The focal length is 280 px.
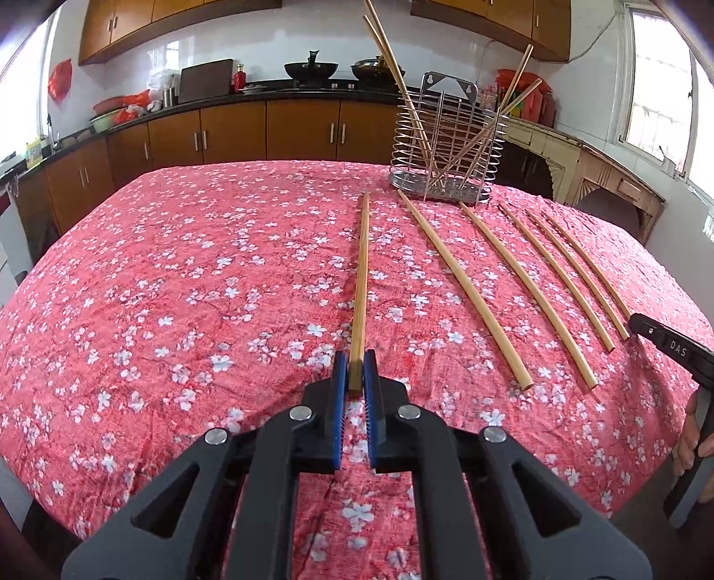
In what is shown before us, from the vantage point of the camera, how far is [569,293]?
0.20m

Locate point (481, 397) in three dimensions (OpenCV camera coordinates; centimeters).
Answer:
(6.3, 5.4, 12.1)

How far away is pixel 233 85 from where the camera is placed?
133.0 cm

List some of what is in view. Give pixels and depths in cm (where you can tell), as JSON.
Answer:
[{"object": "red flowered tablecloth", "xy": [201, 290], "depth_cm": 16.0}, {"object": "wire holder", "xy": [446, 147]}]

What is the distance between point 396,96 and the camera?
45.05 inches

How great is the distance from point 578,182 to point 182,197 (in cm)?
103.9

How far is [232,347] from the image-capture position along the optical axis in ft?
0.43

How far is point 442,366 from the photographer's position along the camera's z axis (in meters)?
0.13

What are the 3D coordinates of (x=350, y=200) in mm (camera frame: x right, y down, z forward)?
(-7, -98, 290)

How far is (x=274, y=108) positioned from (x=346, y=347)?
140.2cm

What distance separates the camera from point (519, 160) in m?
1.30

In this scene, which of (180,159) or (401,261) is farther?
(180,159)

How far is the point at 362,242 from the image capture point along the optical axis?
0.713 feet

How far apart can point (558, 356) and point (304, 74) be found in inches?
64.25

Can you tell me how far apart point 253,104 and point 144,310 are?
1382mm

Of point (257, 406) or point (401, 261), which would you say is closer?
point (257, 406)

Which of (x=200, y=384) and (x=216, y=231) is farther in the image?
(x=216, y=231)

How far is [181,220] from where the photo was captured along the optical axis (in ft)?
0.76
